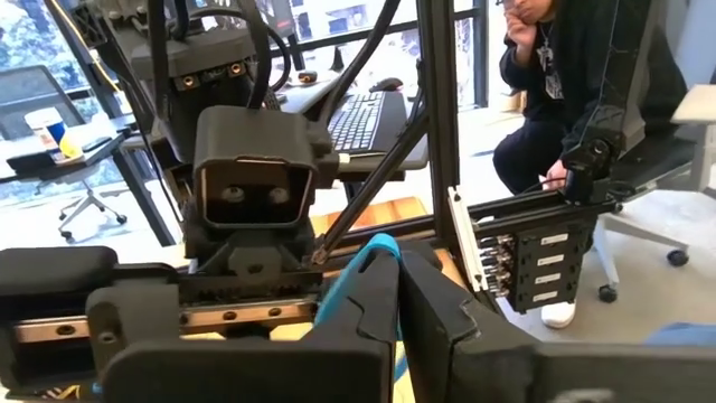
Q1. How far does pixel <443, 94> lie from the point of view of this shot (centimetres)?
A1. Somewhere near 45.2 centimetres.

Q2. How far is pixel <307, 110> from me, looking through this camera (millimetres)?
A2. 1020 millimetres or so.

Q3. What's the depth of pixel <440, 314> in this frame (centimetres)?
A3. It's roughly 6.7 centimetres from the lens.

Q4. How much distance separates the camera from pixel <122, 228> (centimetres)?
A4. It's 260.6 centimetres away.

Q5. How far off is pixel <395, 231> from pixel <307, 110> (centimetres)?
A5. It comes to 53.8 centimetres.

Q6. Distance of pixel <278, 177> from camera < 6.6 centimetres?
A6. Nope

